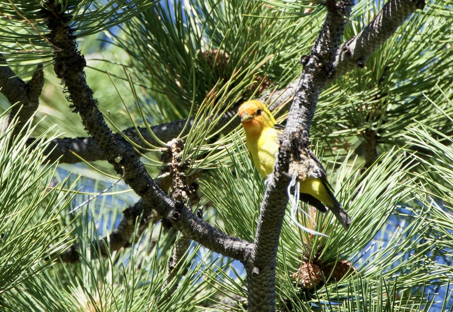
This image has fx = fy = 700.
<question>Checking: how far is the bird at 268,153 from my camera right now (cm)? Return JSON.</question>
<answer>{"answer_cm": 74.7}</answer>
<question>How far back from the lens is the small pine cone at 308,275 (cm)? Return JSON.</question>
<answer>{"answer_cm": 68.0}</answer>
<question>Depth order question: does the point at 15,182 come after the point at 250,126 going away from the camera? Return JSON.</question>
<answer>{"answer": false}</answer>
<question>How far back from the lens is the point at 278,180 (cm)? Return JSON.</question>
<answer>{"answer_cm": 55.0}</answer>
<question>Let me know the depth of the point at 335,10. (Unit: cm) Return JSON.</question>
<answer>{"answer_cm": 54.3}</answer>
